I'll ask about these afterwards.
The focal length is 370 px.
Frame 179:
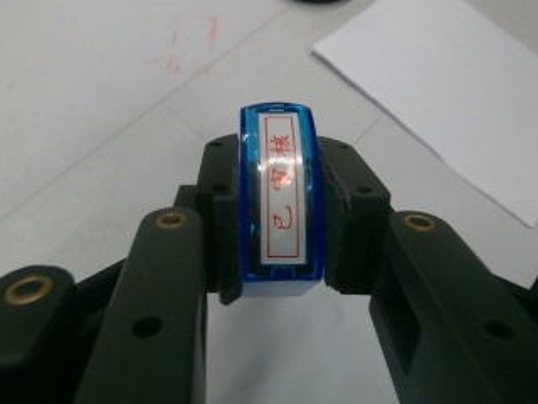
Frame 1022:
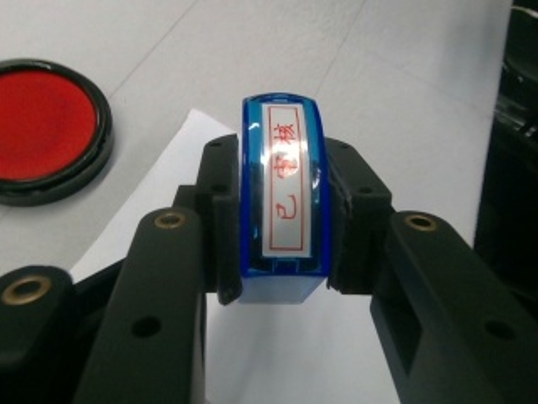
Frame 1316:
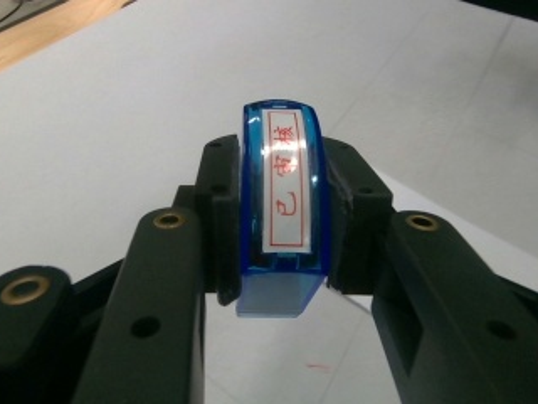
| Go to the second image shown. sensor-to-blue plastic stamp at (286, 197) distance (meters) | 0.095 |
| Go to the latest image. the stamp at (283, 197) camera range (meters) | 0.098 |
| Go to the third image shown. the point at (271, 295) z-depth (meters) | 0.108 |
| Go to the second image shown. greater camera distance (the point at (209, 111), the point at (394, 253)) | point at (209, 111) |
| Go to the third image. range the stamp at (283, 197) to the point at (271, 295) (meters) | 0.031 |
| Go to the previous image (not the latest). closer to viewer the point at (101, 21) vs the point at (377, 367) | point at (377, 367) |
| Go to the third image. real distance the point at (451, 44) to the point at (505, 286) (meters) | 0.447 |
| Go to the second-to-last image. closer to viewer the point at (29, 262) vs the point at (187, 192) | point at (187, 192) |
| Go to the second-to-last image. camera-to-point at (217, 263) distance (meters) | 0.090 |
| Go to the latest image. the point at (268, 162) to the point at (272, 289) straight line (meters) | 0.036 |
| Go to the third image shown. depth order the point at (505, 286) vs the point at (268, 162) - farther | point at (268, 162) |
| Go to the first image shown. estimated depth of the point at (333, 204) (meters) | 0.095 |
